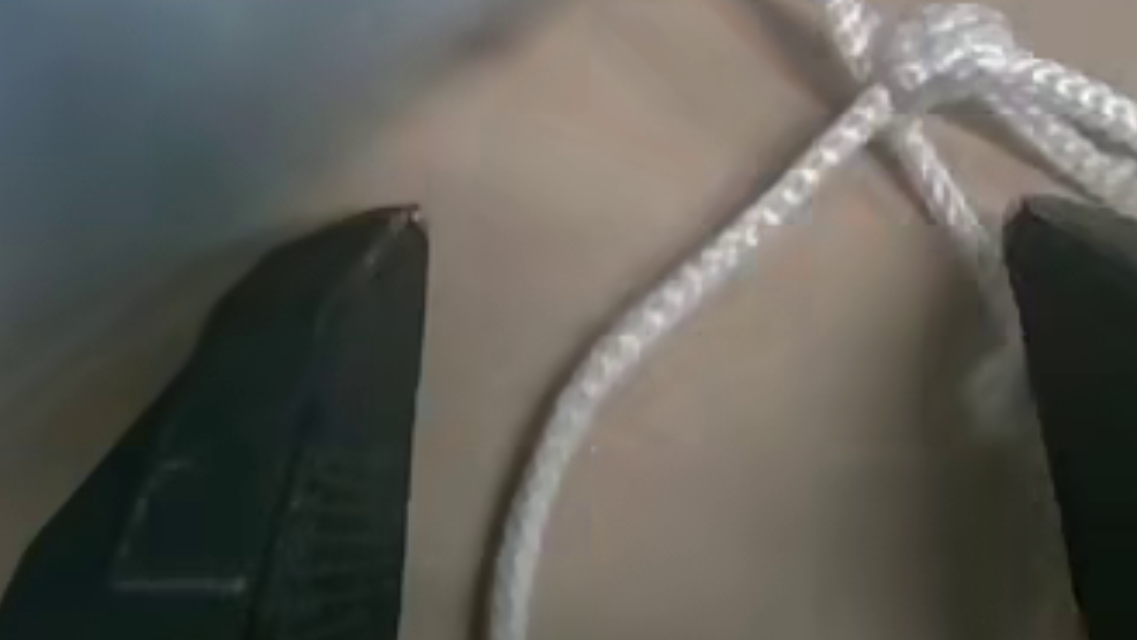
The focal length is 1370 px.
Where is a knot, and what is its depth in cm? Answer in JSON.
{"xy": [948, 50], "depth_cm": 10.8}
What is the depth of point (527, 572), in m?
0.09
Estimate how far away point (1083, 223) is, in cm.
9.8
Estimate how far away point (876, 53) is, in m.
0.11
